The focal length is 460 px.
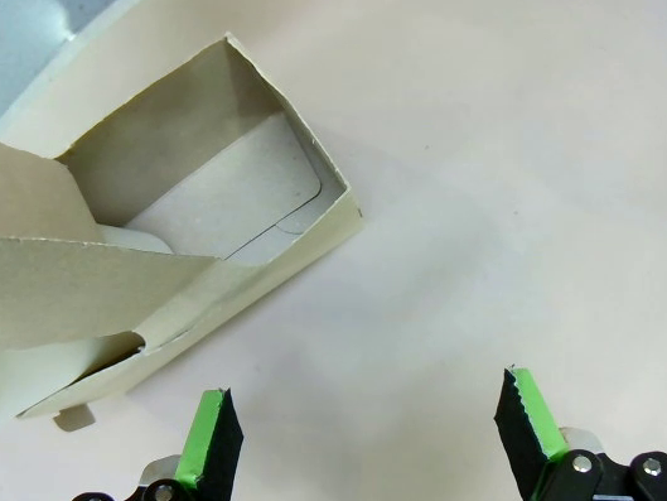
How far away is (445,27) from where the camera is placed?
0.822 ft

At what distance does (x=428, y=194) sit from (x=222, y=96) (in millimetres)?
118

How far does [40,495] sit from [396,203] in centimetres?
33.1

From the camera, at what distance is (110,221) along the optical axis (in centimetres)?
25.0

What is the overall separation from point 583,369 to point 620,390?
0.029 metres

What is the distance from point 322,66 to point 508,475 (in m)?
0.258

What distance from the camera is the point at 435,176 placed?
24.2 centimetres

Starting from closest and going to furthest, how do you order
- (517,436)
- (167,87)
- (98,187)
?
(517,436) < (167,87) < (98,187)

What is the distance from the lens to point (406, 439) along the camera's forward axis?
229 mm

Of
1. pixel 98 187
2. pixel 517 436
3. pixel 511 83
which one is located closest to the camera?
pixel 517 436

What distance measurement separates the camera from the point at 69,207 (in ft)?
0.520

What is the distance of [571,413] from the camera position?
0.707 feet

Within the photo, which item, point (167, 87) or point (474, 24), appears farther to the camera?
point (474, 24)

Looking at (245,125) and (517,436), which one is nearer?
(517,436)

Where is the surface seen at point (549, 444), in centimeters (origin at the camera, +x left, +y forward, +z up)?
(-5.4, 9.9, -4.8)

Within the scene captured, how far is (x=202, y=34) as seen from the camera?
0.903 ft

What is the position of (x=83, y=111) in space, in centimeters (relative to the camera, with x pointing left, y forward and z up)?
(17.8, 28.4, 10.1)

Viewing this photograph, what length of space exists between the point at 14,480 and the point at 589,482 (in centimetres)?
38.4

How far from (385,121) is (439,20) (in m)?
0.077

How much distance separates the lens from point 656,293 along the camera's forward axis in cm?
21.4

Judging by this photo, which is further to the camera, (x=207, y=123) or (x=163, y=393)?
(x=163, y=393)

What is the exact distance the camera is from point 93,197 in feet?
0.709

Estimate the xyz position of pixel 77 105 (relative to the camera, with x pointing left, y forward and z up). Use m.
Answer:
(0.185, 0.286, 0.108)
